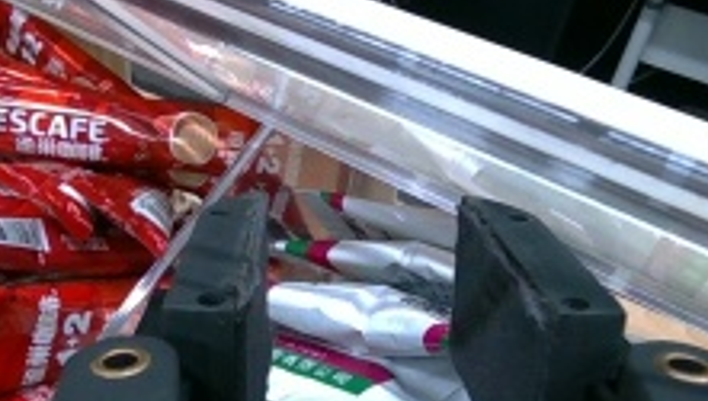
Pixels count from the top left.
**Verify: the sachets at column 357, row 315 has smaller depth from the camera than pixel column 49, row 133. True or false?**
True

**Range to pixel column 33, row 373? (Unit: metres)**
0.148 m

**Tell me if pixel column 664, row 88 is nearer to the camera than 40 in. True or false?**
False

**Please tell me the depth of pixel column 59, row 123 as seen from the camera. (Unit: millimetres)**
190 mm

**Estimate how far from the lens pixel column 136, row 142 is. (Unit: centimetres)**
19.6 cm

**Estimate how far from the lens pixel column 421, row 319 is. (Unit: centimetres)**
14.5 cm

